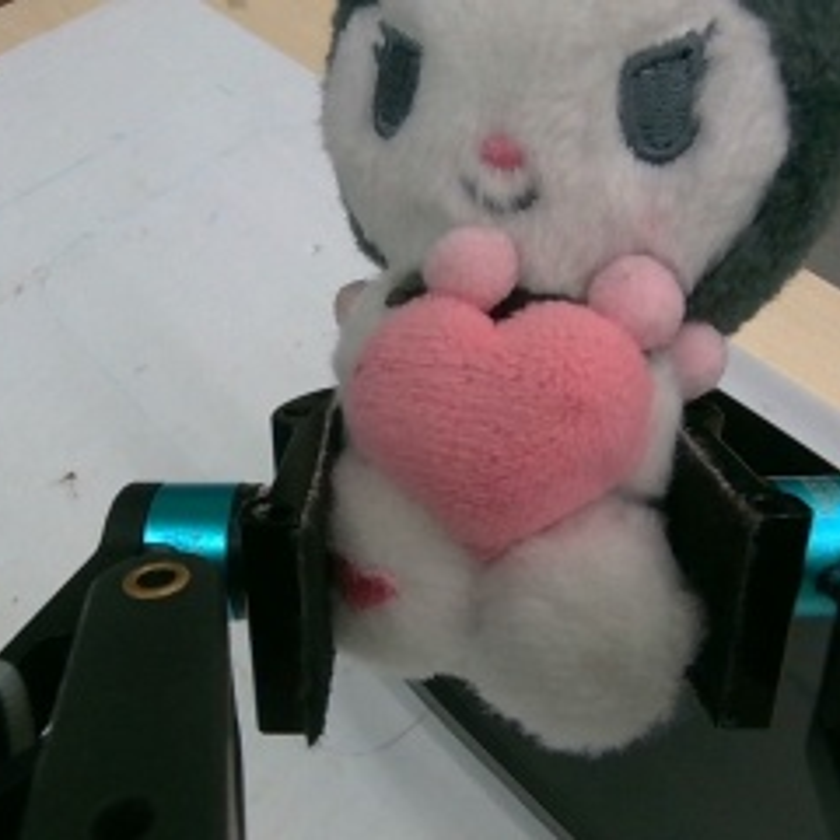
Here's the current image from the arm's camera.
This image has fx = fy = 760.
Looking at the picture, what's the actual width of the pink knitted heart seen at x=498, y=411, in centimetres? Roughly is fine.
about 3 centimetres
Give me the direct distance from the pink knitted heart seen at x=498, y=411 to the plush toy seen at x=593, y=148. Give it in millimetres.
about 27 millimetres
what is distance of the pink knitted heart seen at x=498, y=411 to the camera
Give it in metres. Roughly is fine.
about 0.07 metres
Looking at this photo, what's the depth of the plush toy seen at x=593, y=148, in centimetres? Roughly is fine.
about 7 centimetres
